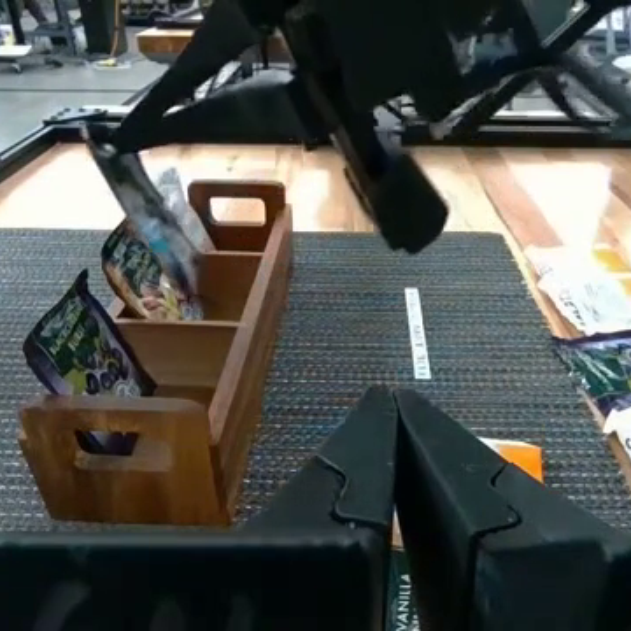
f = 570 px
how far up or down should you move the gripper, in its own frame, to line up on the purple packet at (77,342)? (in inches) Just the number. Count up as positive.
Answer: -1.5
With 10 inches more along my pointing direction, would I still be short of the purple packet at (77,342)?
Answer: Nope.
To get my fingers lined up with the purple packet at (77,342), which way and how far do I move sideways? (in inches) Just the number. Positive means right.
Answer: -5.1
